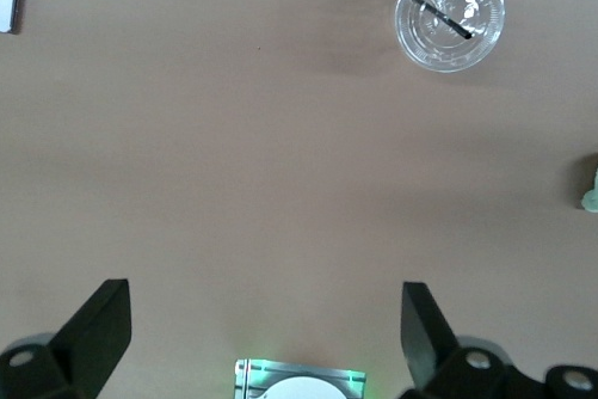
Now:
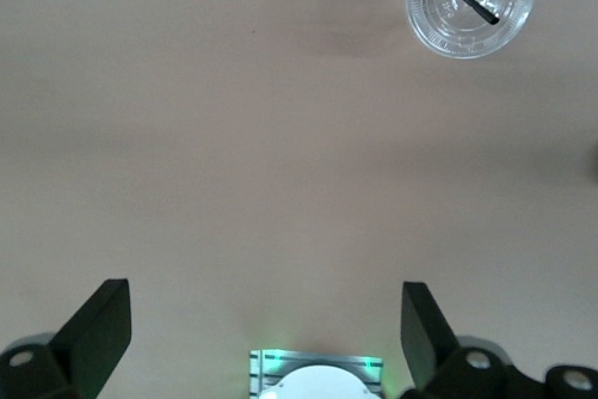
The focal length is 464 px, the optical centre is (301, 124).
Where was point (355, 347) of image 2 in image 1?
[339, 360]
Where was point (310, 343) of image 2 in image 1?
[296, 355]
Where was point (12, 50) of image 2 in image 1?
[38, 55]
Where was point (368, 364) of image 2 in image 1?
[351, 379]
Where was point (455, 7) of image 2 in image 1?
[437, 26]
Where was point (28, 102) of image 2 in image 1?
[46, 103]
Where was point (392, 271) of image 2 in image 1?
[376, 284]
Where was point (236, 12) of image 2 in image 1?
[245, 30]
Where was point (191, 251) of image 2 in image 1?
[187, 255]
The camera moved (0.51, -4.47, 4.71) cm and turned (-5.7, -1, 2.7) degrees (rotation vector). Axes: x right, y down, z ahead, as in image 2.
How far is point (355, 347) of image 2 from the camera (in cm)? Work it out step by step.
Match in image 1: (339, 360)
Lens distortion: small
Corrected for the turn = (339, 360) rotated by (5.7, 1, -2.7) degrees = (355, 303)
Shift in y = 303 - 347 = -44 px
Pixels from centre = 303 - 124 = 179 px
Depth = (focal length × move down - pixels from centre × move ahead) / shift = (464 × (-4.47) - 179 × 4.71) / (-44) = (-2074.08 - 843.09) / (-44) = -2917.17 / (-44) = 66.3 cm
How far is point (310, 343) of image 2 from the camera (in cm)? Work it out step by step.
Match in image 1: (296, 355)
Lens distortion: small
Corrected for the turn = (296, 355) rotated by (5.7, 1, -2.7) degrees = (314, 300)
Shift in y = 300 - 343 = -43 px
Pixels from centre = 300 - 124 = 176 px
Depth = (focal length × move down - pixels from centre × move ahead) / shift = (464 × (-4.47) - 176 × 4.71) / (-43) = (-2074.08 - 828.96) / (-43) = -2903.04 / (-43) = 67.5 cm
